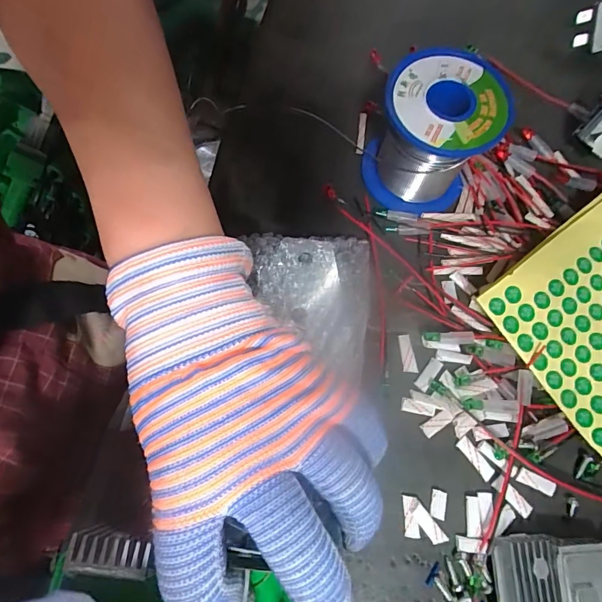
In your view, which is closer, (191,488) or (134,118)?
(191,488)

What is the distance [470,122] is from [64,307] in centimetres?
30.3

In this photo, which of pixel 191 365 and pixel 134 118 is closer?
pixel 191 365

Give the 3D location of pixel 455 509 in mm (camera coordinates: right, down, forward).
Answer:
(78, 104, 203)

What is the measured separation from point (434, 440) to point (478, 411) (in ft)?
0.090

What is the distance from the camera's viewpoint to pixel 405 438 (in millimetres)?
212

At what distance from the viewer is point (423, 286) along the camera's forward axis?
240mm

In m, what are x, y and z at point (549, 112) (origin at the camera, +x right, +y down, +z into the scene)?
(0.181, -0.137, 0.295)

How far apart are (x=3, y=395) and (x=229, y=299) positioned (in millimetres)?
182

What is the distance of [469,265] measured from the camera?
0.246 metres

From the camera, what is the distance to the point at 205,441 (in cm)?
14.5

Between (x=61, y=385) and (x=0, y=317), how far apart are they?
0.207ft

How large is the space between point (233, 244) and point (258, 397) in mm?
68

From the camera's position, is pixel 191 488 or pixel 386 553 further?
pixel 386 553

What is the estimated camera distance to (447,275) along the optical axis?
0.244 metres

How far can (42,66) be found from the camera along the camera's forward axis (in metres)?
0.178

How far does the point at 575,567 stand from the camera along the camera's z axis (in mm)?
185

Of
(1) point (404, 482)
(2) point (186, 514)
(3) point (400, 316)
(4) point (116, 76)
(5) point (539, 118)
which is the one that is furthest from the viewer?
(5) point (539, 118)

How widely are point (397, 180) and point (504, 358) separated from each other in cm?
12.0

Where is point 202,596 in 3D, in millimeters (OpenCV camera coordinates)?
(-33, 100, 137)

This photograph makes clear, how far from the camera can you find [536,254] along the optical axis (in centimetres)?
23.0

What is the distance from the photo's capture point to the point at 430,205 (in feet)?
0.836

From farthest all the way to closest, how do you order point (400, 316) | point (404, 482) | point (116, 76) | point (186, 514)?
1. point (400, 316)
2. point (404, 482)
3. point (116, 76)
4. point (186, 514)
